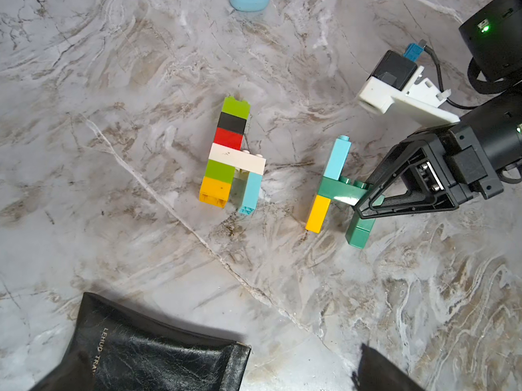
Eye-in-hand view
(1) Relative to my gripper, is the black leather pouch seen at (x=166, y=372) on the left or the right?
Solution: Left
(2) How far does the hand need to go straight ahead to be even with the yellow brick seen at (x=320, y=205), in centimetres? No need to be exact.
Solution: 21 cm
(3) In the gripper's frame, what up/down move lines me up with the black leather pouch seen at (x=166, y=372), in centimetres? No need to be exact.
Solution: Down by 16 cm
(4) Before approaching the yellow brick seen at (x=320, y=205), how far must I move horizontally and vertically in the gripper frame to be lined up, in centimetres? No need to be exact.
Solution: Right by 11 cm, down by 4 cm
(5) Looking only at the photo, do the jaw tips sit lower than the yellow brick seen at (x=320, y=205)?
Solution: Yes
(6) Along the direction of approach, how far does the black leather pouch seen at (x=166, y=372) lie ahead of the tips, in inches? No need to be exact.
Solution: 4 in
